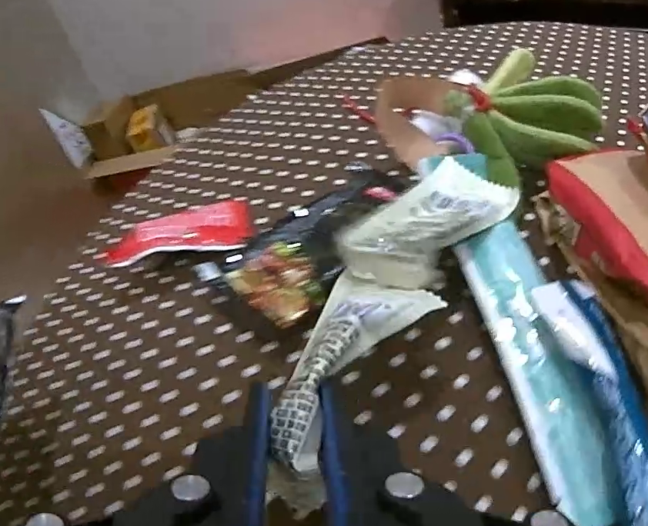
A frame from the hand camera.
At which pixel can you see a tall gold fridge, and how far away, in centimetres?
not in this picture
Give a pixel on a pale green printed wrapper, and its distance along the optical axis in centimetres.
column 348, row 330, 13 centimetres
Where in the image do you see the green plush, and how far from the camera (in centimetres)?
column 532, row 114, 19 centimetres
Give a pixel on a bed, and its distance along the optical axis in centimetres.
bed not visible
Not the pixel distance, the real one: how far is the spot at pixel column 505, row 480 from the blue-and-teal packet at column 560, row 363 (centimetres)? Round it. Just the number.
4
